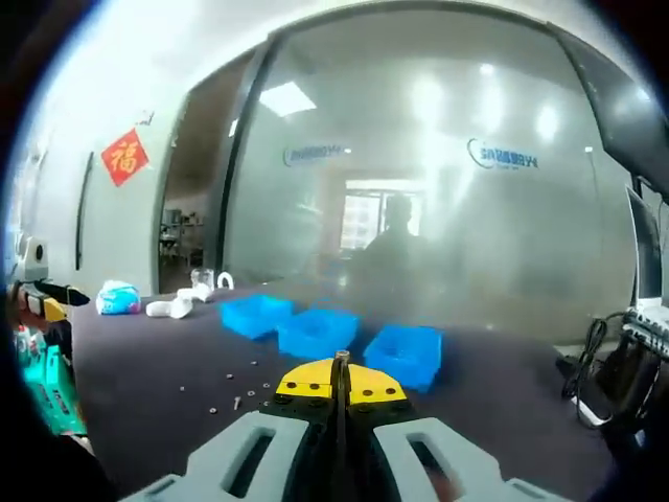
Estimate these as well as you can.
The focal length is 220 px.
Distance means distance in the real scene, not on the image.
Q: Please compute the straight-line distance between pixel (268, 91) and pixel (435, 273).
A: Close to 107.1 cm.
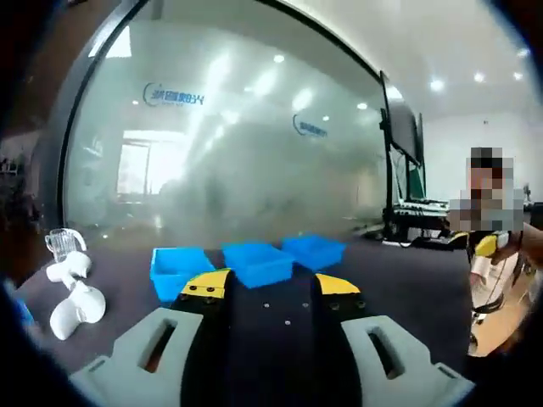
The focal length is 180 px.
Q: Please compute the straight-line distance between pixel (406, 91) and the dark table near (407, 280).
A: Close to 265.3 cm.
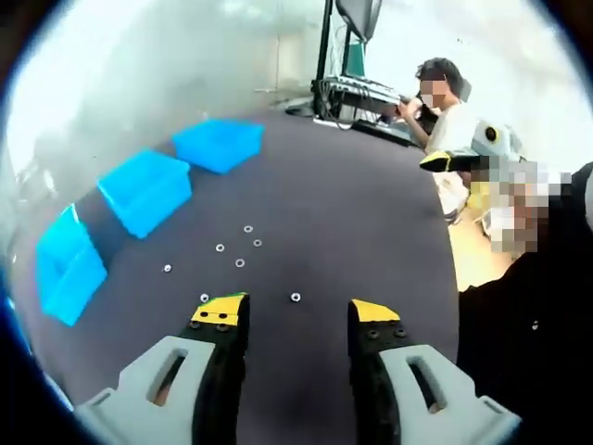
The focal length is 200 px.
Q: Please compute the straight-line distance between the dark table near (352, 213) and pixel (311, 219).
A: Close to 6.0 cm.
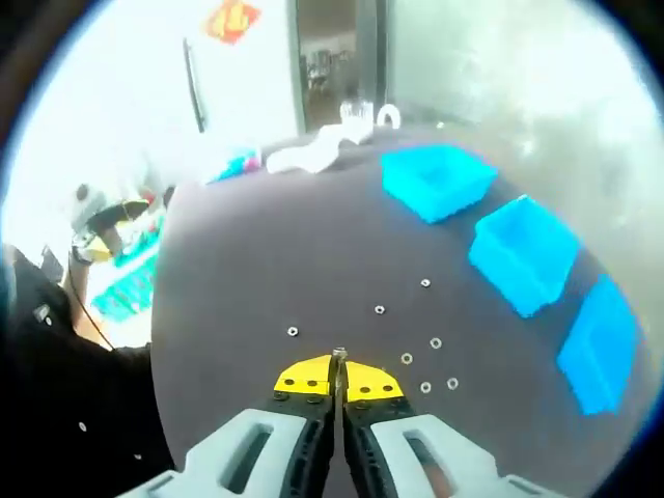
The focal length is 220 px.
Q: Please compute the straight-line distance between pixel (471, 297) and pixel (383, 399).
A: Close to 17.2 cm.
